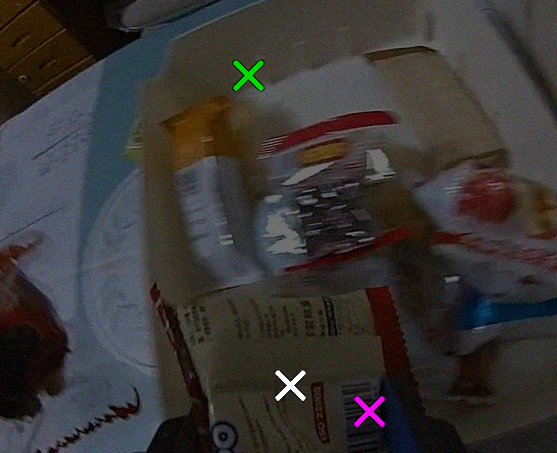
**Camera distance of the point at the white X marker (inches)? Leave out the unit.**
4.0

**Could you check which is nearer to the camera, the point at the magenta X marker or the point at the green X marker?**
point at the magenta X marker

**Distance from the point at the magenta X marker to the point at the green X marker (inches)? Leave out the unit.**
12.3

